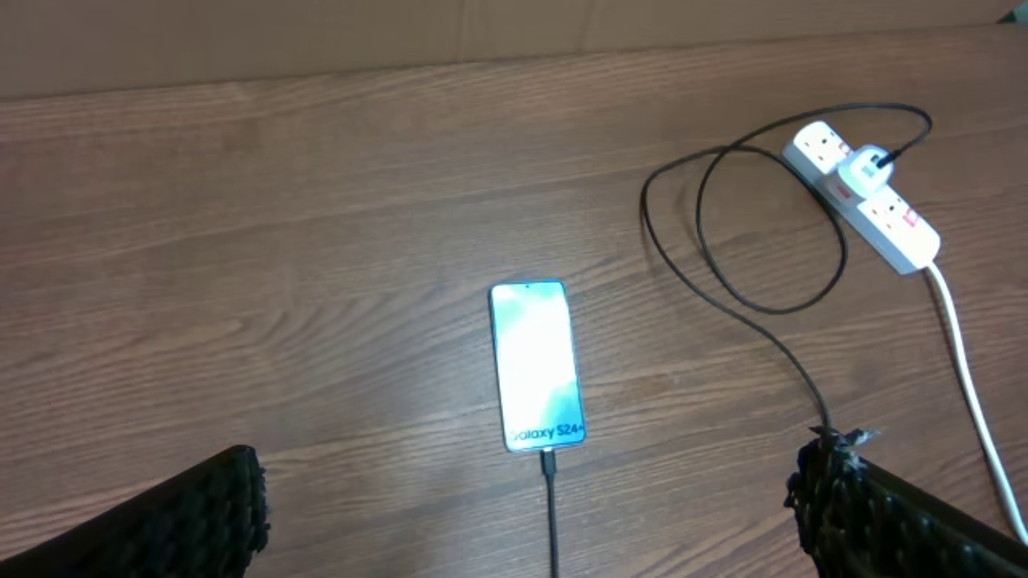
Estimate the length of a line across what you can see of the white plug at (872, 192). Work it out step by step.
Physical size ≈ 20.3 cm
Endpoints: (808, 127), (935, 255)
Apparent size = sqrt((935 - 808)^2 + (255 - 127)^2) = 180 px
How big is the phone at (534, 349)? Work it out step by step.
Physical size ≈ 15.7 cm
Endpoints: (526, 281), (547, 446)
Apparent size = sqrt((547 - 526)^2 + (446 - 281)^2) = 166 px
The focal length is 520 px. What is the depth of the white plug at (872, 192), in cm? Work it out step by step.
Distance from the camera = focal length * physical size / apparent size = 520 * 20.3 / 180 = 58.6 cm
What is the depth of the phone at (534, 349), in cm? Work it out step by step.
Distance from the camera = focal length * physical size / apparent size = 520 * 15.7 / 166 = 49.2 cm
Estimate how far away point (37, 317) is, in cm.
44.0
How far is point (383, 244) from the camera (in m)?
0.511
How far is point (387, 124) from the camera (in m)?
0.551
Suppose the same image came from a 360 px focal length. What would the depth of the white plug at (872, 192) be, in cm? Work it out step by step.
Distance from the camera = focal length * physical size / apparent size = 360 * 20.3 / 180 = 40.6 cm
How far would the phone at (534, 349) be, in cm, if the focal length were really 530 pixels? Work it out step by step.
Distance from the camera = focal length * physical size / apparent size = 530 * 15.7 / 166 = 50.1 cm
